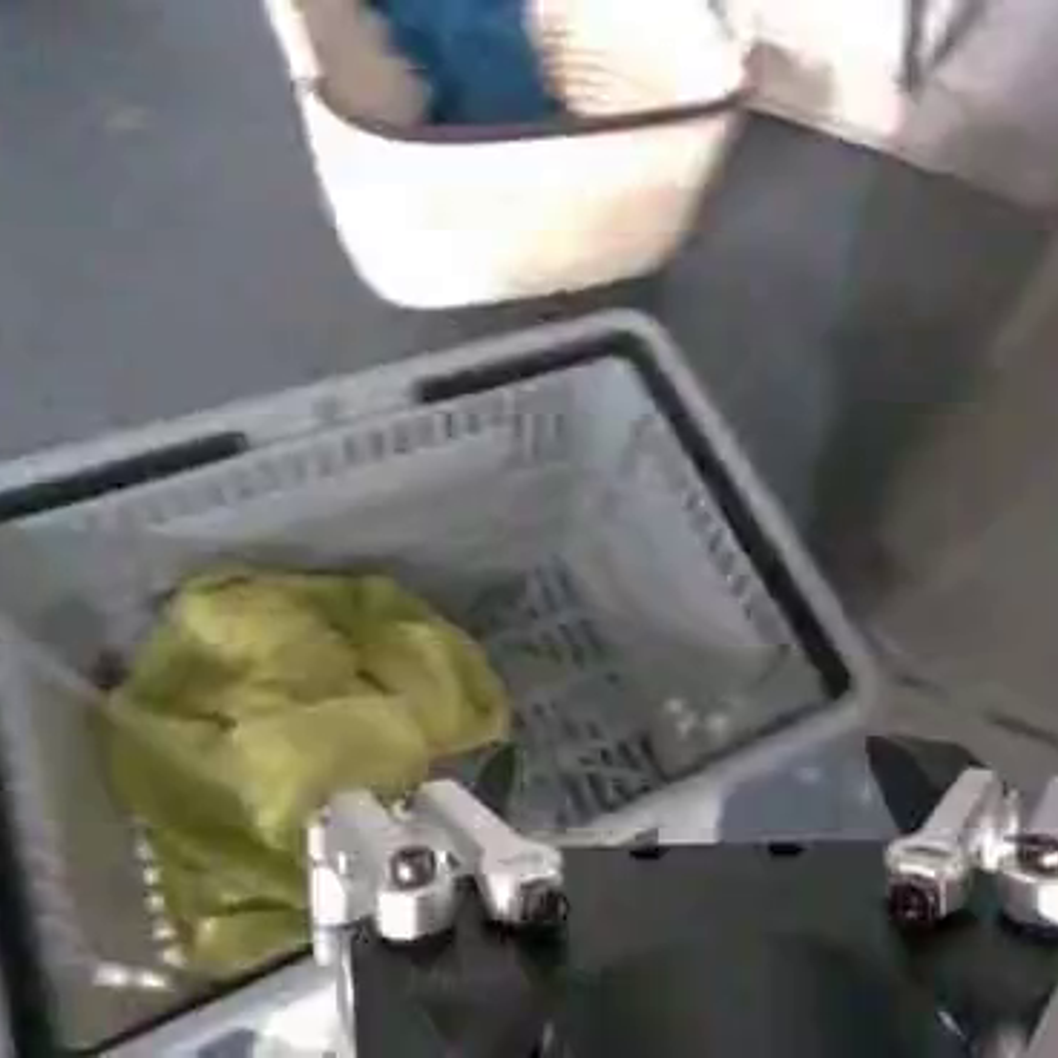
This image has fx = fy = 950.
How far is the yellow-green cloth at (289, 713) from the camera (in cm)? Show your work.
Real span ≈ 21.3 cm
Opposite edges: (152, 853), (409, 593)
Apparent span = √((409 - 152)² + (853 - 593)²) = 366 px
Distance = focal length · real span / apparent span = 950 · 21.3 / 366 = 55.3 cm
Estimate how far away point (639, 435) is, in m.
0.62
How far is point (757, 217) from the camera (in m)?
1.02
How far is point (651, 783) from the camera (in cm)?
65.6
